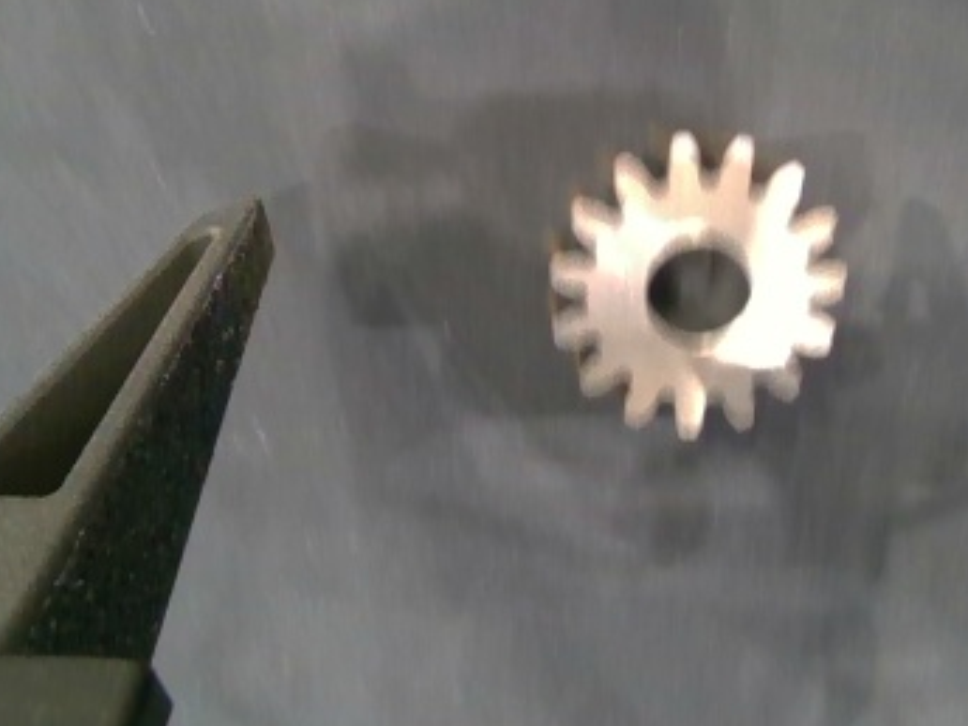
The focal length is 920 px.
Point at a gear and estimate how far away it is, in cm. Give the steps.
Position in the image: (702, 234)
Edges: (552, 285), (842, 285)
Size in pixels = 842 - 552 = 290 px
True size ≈ 4.2 cm
Distance from the camera = focal length × true size / size in pixels = 920 × 4.2 / 290 = 13.3 cm
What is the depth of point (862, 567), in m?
0.168
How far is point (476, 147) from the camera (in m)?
0.146
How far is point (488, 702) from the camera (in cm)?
16.8
